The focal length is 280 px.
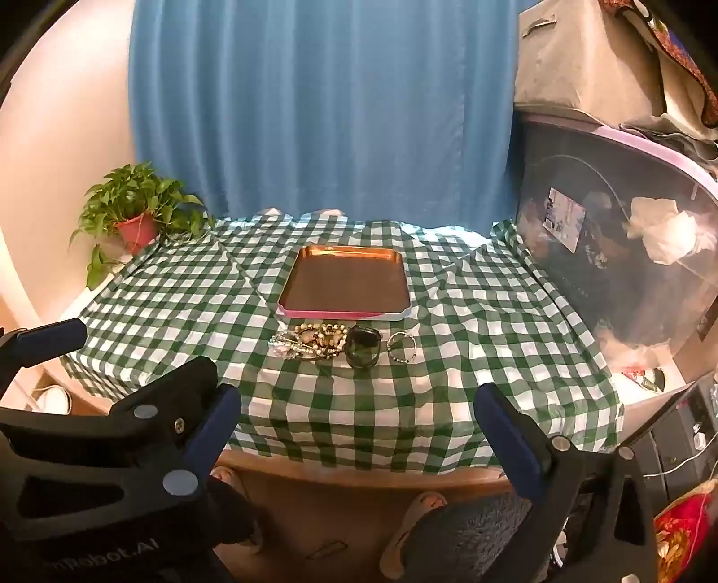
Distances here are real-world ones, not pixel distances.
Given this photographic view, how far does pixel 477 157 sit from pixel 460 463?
0.745m

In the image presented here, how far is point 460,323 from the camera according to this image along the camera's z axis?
48.9cm

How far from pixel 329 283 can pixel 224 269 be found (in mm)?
273

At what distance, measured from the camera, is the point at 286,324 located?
0.483m

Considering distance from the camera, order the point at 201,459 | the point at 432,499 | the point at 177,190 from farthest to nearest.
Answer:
1. the point at 177,190
2. the point at 432,499
3. the point at 201,459

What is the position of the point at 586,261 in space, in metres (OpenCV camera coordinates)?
(0.471, -0.088, 0.419)

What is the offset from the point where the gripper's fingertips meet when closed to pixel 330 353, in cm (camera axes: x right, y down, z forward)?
(-4.4, 4.1, 30.1)

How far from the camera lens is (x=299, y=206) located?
0.813 meters

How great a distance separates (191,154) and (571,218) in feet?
3.530

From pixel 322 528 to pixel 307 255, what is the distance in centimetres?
76.9

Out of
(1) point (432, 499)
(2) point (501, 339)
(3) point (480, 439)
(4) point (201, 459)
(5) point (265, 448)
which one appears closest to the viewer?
(4) point (201, 459)

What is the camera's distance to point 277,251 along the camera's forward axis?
68.9 centimetres

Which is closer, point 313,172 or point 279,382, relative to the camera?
point 279,382

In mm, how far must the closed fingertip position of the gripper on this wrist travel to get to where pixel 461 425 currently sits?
282

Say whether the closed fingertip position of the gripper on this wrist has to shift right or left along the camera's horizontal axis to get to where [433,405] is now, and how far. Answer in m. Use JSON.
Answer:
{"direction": "right", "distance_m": 0.104}

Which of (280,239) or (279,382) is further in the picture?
(280,239)

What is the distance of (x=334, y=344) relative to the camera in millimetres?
439

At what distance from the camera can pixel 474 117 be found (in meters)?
0.576

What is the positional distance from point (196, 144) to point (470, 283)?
0.885 m

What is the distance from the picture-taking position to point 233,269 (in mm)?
623

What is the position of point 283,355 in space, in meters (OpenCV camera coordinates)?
(-0.119, 0.083, 0.427)

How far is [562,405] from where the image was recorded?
335 mm

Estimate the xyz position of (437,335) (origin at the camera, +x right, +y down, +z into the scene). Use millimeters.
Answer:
(138, 54, 464)

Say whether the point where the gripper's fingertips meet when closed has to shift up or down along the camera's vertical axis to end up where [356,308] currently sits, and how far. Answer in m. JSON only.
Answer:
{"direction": "up", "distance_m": 0.029}

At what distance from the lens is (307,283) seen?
58.9 cm

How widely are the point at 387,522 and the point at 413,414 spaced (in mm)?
548

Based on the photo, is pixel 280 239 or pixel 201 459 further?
pixel 280 239
